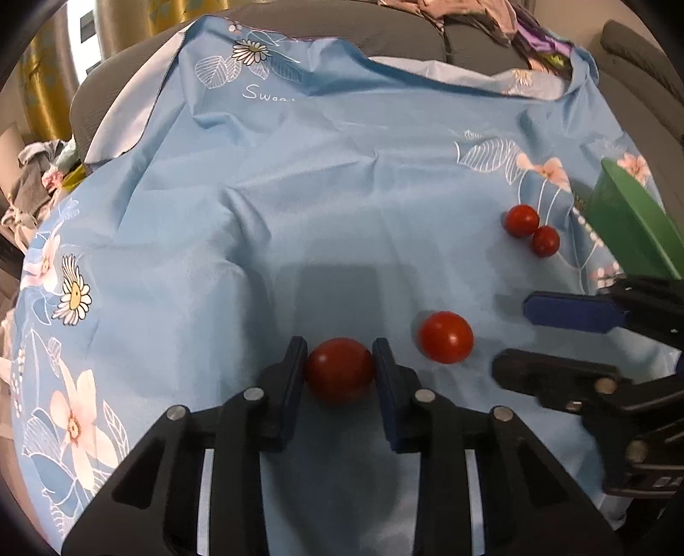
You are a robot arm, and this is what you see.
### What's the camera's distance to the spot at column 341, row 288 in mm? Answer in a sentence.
The distance between the lens and the spot at column 341, row 288 is 154 millimeters.

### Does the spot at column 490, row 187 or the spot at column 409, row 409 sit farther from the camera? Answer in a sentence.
Between the spot at column 490, row 187 and the spot at column 409, row 409, the more distant from the lens is the spot at column 490, row 187.

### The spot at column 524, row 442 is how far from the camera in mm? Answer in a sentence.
The distance between the camera and the spot at column 524, row 442 comes out to 50 millimeters.

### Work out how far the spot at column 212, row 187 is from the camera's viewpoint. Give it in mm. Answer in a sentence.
The spot at column 212, row 187 lies at roughly 153 millimeters from the camera.

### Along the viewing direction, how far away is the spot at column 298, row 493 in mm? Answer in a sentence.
The range from the camera to the spot at column 298, row 493 is 87 millimeters.

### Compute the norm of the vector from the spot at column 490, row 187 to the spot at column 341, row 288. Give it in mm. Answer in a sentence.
A string stretched from the spot at column 490, row 187 to the spot at column 341, row 288 would measure 175 millimeters.

